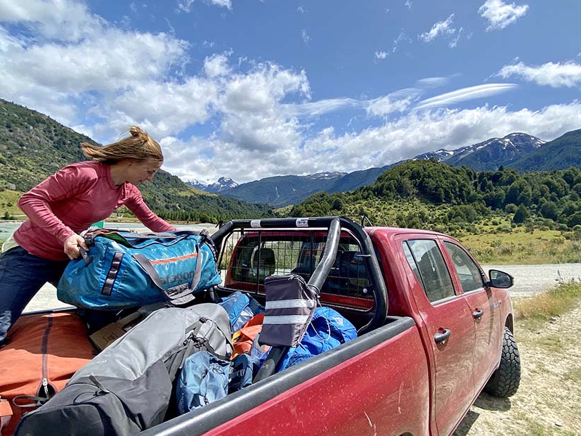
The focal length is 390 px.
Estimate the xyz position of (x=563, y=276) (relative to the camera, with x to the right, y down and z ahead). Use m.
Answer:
(12.65, 2.74, 17.37)

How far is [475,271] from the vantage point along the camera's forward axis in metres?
3.51

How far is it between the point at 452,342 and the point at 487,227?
75.3m

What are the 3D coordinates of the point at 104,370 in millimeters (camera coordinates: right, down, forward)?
(-620, 515, 1328)

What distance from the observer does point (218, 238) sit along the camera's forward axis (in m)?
3.30

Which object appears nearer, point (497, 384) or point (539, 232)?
point (497, 384)

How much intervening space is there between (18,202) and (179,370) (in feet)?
4.74

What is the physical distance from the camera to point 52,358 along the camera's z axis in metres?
1.78

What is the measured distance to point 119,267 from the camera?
2.03m

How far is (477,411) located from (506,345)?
0.75 meters

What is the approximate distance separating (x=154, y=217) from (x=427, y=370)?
227 cm

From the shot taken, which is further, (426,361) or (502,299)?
(502,299)

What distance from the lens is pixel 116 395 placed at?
1190 millimetres

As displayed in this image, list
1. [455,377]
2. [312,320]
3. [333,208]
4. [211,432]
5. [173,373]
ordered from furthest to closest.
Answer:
[333,208]
[455,377]
[312,320]
[173,373]
[211,432]

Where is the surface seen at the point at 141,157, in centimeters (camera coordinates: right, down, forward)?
(-91, -36, 248)

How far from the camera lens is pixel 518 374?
13.1 feet

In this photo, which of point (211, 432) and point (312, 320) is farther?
point (312, 320)

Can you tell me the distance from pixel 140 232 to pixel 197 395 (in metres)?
1.46

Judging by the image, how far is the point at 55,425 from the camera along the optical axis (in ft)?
3.45

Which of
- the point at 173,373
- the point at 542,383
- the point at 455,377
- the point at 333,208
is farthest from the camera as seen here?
the point at 333,208

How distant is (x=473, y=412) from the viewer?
3.86 meters

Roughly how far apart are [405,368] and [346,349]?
0.52 m

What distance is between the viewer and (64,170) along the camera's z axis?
93.2 inches
